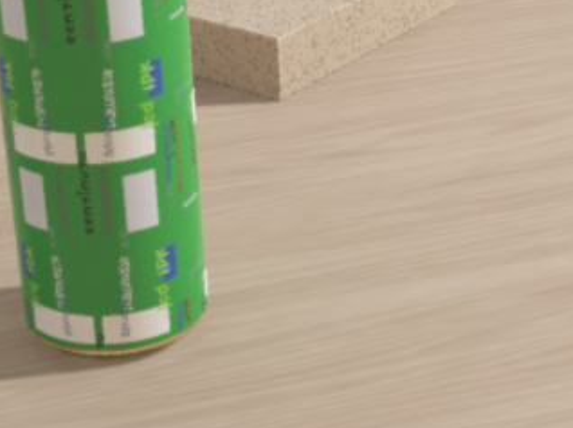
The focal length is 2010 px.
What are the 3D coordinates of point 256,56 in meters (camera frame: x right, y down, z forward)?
(-0.011, -0.057, 0.726)

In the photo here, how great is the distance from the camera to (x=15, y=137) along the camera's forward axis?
21.52 inches

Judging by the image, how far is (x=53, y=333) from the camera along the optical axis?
569 mm

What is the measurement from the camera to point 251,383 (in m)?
0.556

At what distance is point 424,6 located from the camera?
2.580ft

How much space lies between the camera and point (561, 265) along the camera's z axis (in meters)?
0.609

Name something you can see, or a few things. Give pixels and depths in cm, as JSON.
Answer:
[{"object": "can", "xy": [96, 99], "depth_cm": 53.0}]

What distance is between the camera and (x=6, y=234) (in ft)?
2.110

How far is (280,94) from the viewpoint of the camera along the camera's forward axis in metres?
0.726

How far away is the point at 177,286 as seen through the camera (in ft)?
1.856
